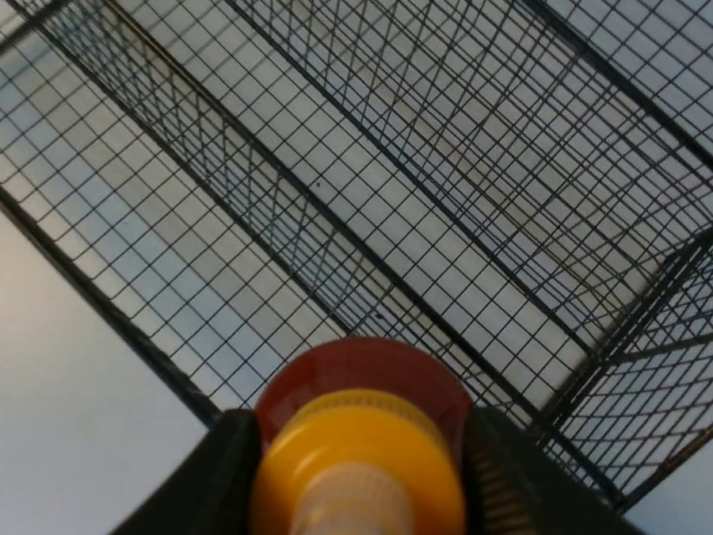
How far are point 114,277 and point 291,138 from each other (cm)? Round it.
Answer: 13 centimetres
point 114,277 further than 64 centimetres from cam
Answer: no
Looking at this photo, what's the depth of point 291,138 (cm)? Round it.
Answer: 41 centimetres
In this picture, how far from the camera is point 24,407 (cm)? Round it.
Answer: 35 centimetres
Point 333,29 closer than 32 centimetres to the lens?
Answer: no
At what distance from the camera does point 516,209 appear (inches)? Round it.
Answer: 17 inches
